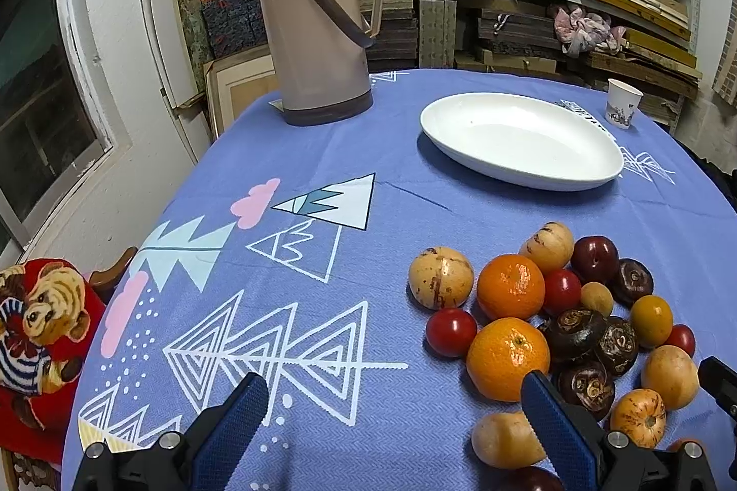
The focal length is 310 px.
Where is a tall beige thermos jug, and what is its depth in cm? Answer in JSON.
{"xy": [319, 35], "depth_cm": 32.7}
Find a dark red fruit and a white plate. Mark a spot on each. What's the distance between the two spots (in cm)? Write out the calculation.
Dark red fruit: pixel (451, 330), depth ≈ 17.8 cm
White plate: pixel (522, 140), depth ≈ 35.5 cm
Difference in the image plane ≈ 25.5 cm
Depth difference = 35.5 − 17.8 = 17.7 cm
Straight-line distance = √(difference in the image plane² + depth difference²) = √(25.5² + 17.7²) = 31.0 cm
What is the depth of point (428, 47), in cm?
109.7
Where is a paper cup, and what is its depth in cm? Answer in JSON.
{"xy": [623, 97], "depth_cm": 37.1}
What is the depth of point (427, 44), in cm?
108.4
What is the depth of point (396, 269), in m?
0.240
